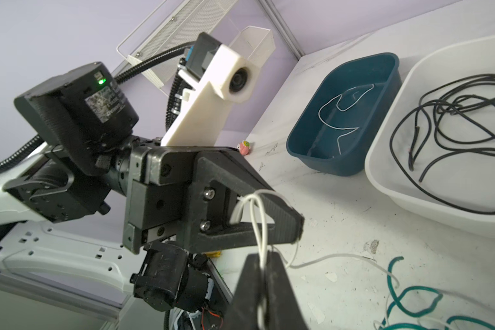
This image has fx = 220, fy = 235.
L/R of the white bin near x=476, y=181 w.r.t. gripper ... right
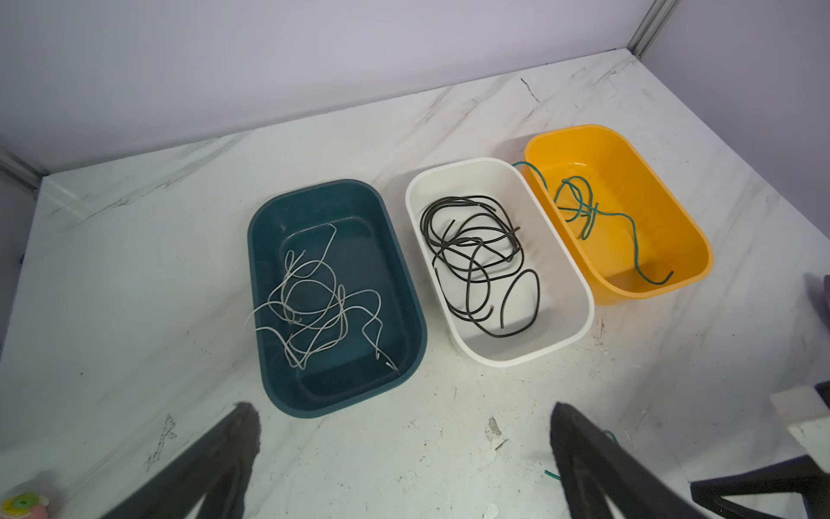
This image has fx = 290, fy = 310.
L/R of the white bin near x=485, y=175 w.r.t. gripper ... right
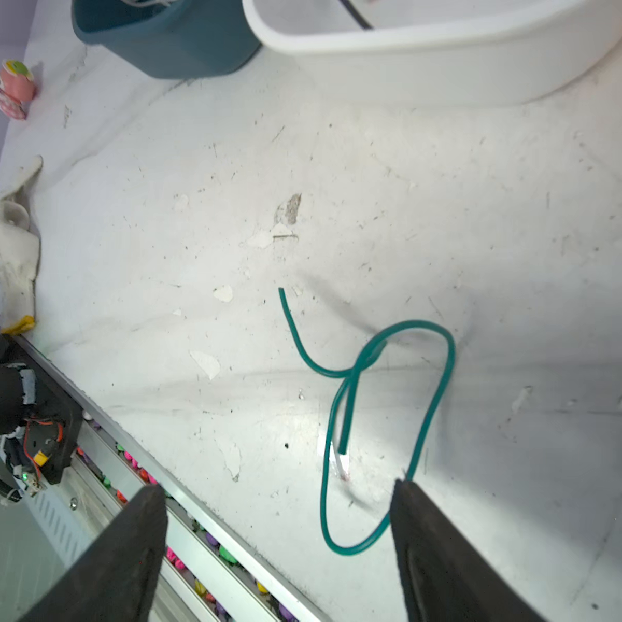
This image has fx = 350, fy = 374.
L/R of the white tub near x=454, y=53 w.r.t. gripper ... right
